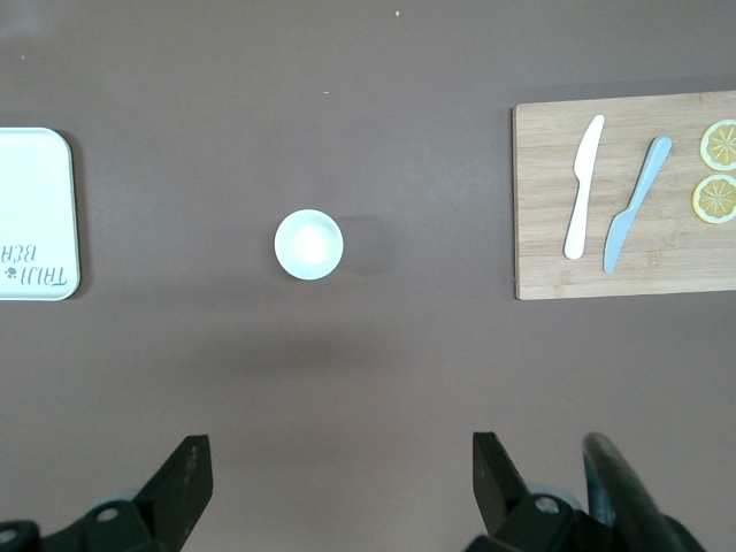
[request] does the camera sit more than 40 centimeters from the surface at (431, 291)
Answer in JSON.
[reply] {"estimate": true}
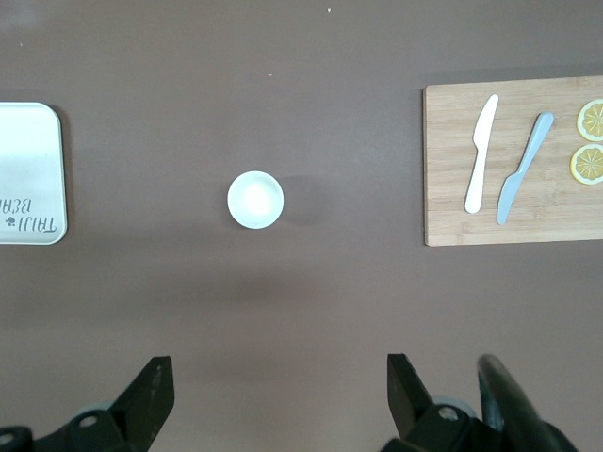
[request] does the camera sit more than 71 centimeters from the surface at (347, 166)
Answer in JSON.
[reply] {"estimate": false}
